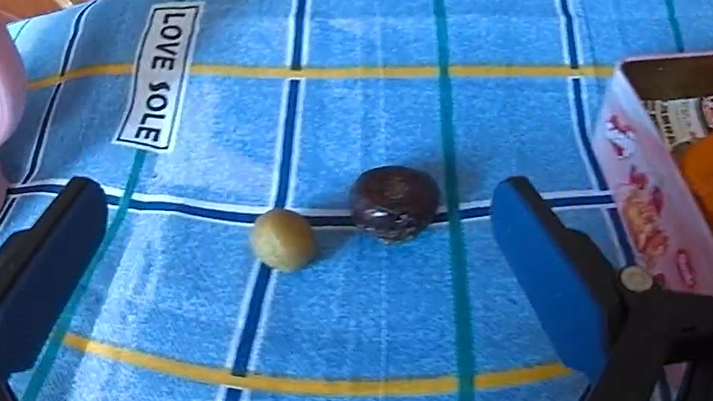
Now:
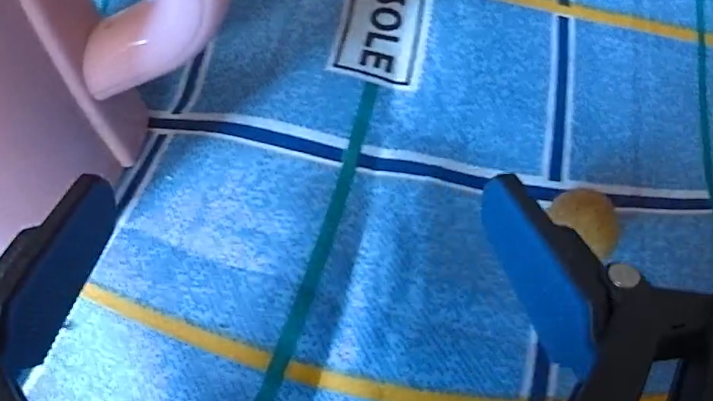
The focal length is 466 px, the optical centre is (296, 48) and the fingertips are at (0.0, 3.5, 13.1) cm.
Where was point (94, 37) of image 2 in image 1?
out of view
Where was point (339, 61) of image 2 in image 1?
[121, 136]
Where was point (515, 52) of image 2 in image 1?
[248, 113]
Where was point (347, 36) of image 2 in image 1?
[129, 118]
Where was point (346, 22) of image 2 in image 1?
[129, 108]
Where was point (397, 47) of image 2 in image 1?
[163, 122]
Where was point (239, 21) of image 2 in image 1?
[65, 114]
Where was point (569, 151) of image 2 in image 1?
[294, 186]
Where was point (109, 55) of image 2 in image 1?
out of view
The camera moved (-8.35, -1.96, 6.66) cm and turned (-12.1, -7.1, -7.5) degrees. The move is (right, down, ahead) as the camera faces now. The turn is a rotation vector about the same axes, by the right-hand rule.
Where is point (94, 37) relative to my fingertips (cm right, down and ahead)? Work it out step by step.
Same point in image 1: out of view, so can't triangulate
Depth: about 14.5 cm
Right of the camera: about -6.7 cm
Down from the camera: about -0.4 cm
From the fingertips = (right, down, depth) - fingertips = (-6.7, -0.4, 14.5) - (0.0, 3.5, 13.1) = (-6.7, -3.9, 1.4) cm
Between the fingers? no
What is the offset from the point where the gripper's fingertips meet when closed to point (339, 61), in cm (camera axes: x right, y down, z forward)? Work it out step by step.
Same point in image 1: (121, 136)
Lens distortion: too large to triangulate
Depth: about 18.4 cm
Right of the camera = (x - centre x) * depth / focal length = (339 - 296) * 18.4 / 466 = 1.7 cm
Down from the camera = (y - centre y) * depth / focal length = (61 - 48) * 18.4 / 466 = 0.5 cm
From the fingertips = (right, down, depth) - fingertips = (1.7, 0.5, 18.4) - (0.0, 3.5, 13.1) = (1.7, -3.0, 5.3) cm
Between the fingers? no
